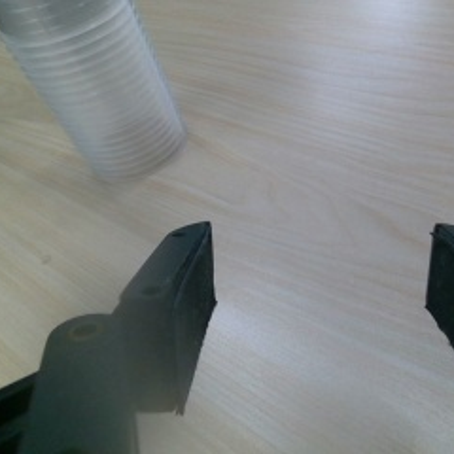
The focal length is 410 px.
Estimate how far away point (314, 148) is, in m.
0.251
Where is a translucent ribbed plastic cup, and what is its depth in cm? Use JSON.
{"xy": [78, 44], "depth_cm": 20.0}
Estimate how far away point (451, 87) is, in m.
0.266
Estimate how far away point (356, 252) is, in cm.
19.8
